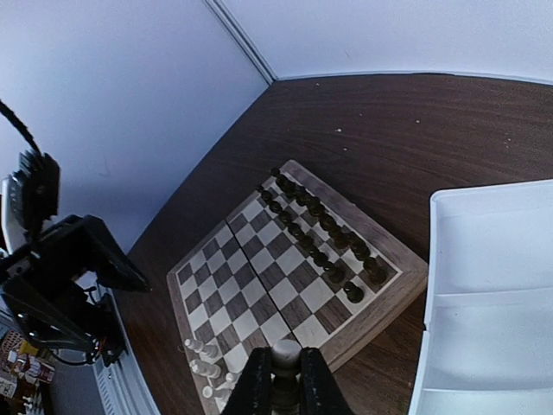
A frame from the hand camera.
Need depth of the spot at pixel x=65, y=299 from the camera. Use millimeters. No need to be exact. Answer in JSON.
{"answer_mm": 200}
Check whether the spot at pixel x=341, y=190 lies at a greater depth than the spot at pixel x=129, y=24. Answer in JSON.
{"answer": false}
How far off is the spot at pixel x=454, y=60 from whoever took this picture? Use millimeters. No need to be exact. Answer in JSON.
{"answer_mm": 408}
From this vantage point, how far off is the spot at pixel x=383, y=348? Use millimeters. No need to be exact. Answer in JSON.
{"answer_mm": 245}
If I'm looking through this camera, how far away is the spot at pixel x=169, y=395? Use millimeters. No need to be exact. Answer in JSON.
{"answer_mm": 334}
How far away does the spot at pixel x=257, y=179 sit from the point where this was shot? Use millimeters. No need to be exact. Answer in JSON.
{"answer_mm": 528}
